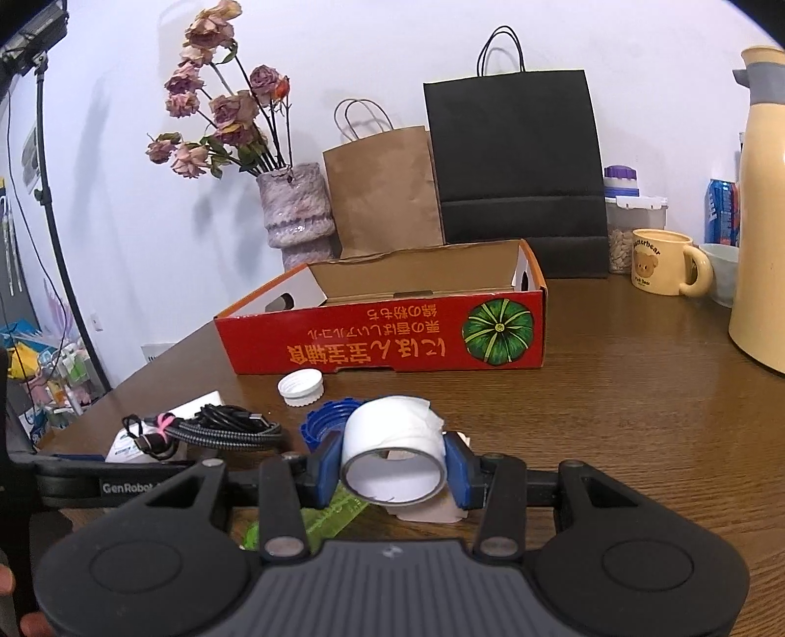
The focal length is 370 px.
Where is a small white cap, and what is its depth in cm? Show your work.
Pixel: (300, 388)
Opposite edges: (281, 396), (322, 379)
Span in pixels = sqrt((322 - 281)^2 + (396 - 379)^2) = 44 px
Actual span: about 3.8 cm
Depth = focal length * actual span / span in pixels = 370 * 3.8 / 44 = 32.0 cm
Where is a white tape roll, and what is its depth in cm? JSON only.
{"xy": [393, 423], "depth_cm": 12.8}
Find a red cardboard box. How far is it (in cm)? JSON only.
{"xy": [467, 306], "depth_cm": 27.8}
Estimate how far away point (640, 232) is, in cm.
41.1
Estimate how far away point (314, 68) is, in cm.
54.7
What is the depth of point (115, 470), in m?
0.145
